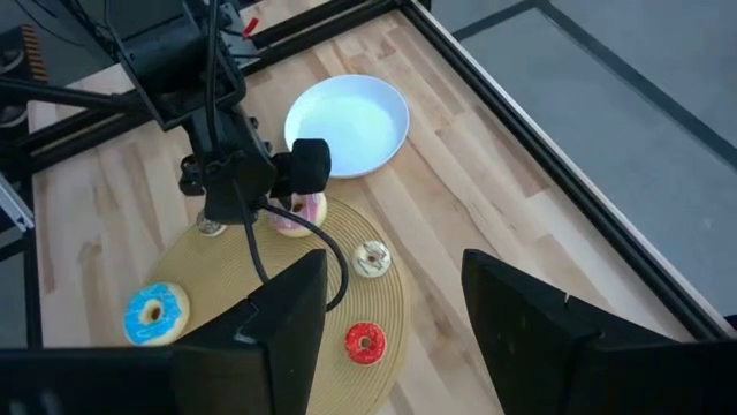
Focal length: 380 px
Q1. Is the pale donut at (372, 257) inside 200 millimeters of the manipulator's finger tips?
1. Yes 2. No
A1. 2

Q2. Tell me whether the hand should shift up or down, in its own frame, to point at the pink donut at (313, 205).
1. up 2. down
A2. 2

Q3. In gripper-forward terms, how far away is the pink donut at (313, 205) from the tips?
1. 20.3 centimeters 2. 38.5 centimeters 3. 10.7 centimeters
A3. 2

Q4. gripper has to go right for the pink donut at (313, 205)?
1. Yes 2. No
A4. 2

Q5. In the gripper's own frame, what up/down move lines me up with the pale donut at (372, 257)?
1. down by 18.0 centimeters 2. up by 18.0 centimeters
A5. 1

